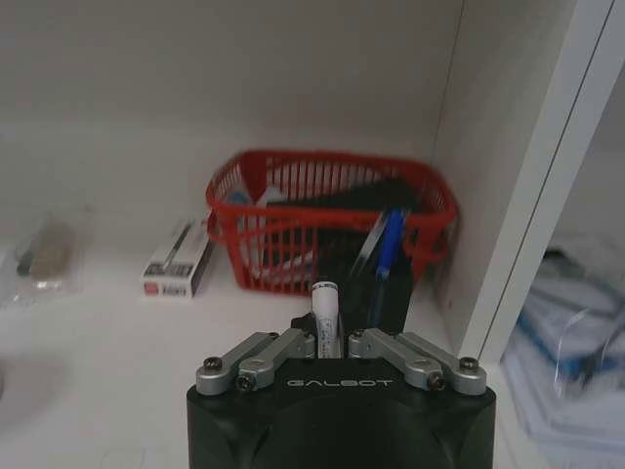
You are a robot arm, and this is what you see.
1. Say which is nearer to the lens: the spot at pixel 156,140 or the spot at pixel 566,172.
the spot at pixel 566,172
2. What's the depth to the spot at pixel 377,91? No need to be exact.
48 cm
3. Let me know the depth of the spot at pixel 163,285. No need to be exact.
41 cm
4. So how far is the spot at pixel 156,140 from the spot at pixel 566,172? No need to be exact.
49 cm
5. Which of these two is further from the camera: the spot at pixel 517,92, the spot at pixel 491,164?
the spot at pixel 491,164
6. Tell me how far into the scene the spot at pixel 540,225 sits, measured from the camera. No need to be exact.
30 cm
